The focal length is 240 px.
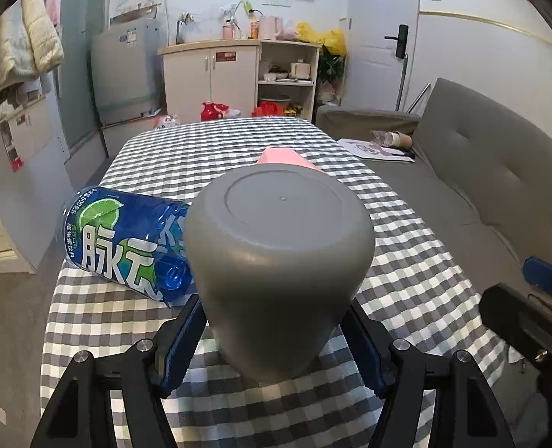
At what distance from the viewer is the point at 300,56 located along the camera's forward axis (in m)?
1.646

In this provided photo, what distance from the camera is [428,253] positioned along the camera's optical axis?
0.645 ft

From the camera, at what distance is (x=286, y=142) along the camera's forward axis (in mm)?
379

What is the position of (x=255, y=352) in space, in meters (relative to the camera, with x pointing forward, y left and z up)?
(0.081, 0.008, -0.049)

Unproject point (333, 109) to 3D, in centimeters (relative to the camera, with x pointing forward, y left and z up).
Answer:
(91.9, -25.2, 50.3)

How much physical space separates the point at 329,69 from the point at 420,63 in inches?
35.18

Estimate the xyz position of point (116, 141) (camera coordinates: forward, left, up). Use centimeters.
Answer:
(149.5, 127.2, 68.6)

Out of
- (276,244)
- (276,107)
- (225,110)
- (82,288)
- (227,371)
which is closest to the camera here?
(276,244)

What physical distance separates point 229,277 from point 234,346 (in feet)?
0.144

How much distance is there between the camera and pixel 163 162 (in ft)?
1.024

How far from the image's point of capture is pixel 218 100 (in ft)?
5.211

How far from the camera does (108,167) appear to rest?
1.418 meters

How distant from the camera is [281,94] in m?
1.804

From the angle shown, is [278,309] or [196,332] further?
[196,332]

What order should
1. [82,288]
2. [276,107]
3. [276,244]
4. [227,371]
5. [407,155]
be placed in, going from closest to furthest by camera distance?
[276,244] → [227,371] → [82,288] → [407,155] → [276,107]

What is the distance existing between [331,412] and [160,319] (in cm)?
12.7

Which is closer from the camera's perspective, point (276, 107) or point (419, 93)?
point (419, 93)

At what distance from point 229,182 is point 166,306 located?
11.6 cm

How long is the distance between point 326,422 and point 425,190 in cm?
83.8

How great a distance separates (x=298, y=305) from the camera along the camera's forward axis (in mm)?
61

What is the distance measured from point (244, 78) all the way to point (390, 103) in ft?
3.481

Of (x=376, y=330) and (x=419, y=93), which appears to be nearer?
(x=376, y=330)

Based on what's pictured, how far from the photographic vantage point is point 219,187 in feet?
0.258
